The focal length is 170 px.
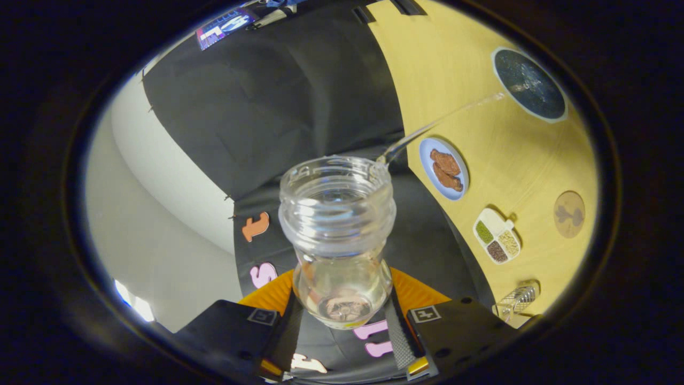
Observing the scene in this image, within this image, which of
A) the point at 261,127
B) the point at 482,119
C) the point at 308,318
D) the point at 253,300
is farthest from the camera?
the point at 261,127

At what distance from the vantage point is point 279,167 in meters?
1.063

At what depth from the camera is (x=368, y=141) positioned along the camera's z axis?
103.3 centimetres

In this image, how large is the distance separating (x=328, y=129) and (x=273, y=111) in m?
0.332

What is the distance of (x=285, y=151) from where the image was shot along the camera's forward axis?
97.5 centimetres

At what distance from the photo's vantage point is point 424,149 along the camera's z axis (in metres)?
0.461

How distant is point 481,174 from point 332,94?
784 millimetres

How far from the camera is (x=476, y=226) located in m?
0.358

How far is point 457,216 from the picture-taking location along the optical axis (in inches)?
19.85

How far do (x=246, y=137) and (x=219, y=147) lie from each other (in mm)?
207

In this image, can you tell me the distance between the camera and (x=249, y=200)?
1.182m

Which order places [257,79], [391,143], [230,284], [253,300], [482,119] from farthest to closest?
[230,284]
[391,143]
[257,79]
[482,119]
[253,300]

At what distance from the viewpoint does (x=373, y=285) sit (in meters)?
0.097

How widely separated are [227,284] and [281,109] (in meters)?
1.960

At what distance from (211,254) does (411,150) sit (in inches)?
82.52

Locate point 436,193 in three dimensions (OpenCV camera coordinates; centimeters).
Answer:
(33.3, -2.3, 59.3)

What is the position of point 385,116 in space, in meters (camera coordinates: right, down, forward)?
(0.220, -0.557, 0.903)

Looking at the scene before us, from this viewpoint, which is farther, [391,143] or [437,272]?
[391,143]

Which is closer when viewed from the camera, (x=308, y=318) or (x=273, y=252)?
(x=308, y=318)

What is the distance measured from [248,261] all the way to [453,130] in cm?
126.8

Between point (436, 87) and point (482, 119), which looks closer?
point (482, 119)

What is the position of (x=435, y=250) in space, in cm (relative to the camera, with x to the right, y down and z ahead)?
(35.4, 23.6, 61.5)

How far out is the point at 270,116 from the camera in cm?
76.2
